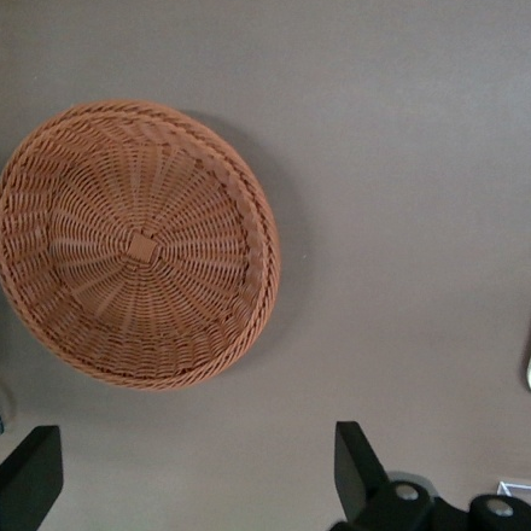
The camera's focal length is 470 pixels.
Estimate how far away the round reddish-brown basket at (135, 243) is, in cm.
47.7
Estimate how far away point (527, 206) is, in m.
0.455
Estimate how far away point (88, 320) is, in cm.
52.9
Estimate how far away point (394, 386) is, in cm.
53.0
